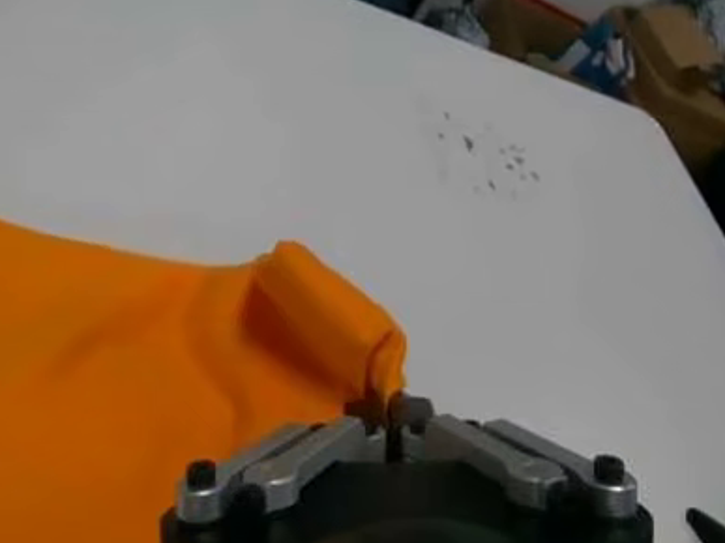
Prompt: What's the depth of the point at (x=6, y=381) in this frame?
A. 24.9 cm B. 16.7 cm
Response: A. 24.9 cm

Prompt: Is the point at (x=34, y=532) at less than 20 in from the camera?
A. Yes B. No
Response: A. Yes

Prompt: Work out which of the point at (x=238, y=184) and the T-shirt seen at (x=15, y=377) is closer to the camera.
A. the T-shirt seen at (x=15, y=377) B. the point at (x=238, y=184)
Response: A. the T-shirt seen at (x=15, y=377)

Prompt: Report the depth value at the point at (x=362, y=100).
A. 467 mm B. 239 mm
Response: A. 467 mm

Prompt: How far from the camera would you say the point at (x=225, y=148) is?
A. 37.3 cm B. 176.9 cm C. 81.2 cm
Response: A. 37.3 cm

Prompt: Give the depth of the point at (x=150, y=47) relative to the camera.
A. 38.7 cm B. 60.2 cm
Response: A. 38.7 cm

